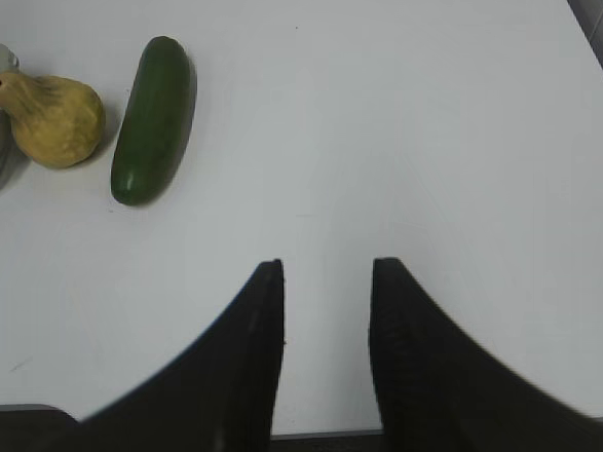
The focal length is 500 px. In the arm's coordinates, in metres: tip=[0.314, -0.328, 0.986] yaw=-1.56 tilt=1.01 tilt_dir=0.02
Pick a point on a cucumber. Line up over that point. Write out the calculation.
Cucumber: at (152, 117)
Going straight down, the gripper lands at: (327, 431)
Gap right in the image: about -0.138 m
Gap up in the image: about 0.227 m
Image right, in the arm's axes = (cos(yaw), sin(yaw)) = (cos(-1.56), sin(-1.56)) = (0.011, -1.000)
Image up, in the arm's axes = (-sin(yaw), cos(yaw)) = (1.000, 0.011)
Move = gap right * image right + gap up * image up = -0.138 * (0.011, -1.000) + 0.227 * (1.000, 0.011) = (0.225, 0.140) m
Goal = tip + move = (0.314, -0.328) + (0.225, 0.140) = (0.539, -0.188) m
Length of the move = sqrt(0.225^2 + 0.140^2) = 0.265 m
Lined up already (within 0.02 m)? 0.265 >= 0.02, so no
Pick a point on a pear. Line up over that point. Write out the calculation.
Pear: at (57, 117)
Going straight down, the gripper lands at: (327, 431)
Gap right in the image: about -0.204 m
Gap up in the image: about 0.214 m
Image right, in the arm's axes = (cos(yaw), sin(yaw)) = (cos(-1.56), sin(-1.56)) = (0.011, -1.000)
Image up, in the arm's axes = (-sin(yaw), cos(yaw)) = (1.000, 0.011)
Move = gap right * image right + gap up * image up = -0.204 * (0.011, -1.000) + 0.214 * (1.000, 0.011) = (0.212, 0.206) m
Goal = tip + move = (0.314, -0.328) + (0.212, 0.206) = (0.526, -0.122) m
Length of the move = sqrt(0.212^2 + 0.206^2) = 0.296 m
Lined up already (within 0.02 m)? 0.296 >= 0.02, so no
